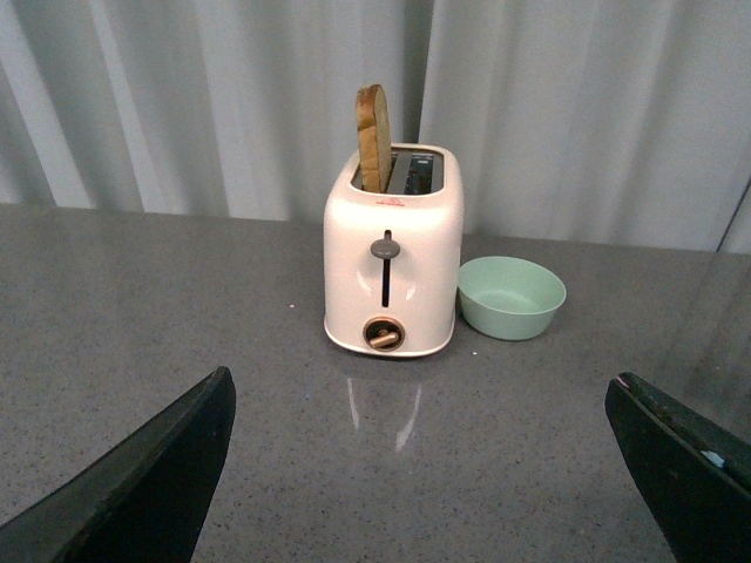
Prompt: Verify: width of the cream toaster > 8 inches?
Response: no

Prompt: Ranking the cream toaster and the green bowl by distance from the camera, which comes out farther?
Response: the green bowl

